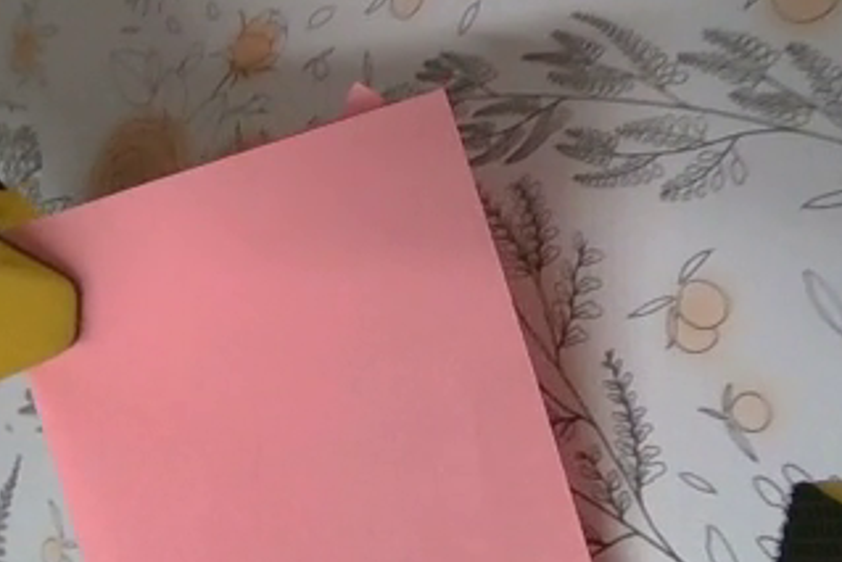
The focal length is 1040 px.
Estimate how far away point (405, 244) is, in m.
0.19
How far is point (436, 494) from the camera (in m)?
0.19
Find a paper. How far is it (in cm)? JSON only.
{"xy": [328, 529], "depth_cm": 19.1}
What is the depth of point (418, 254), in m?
0.19
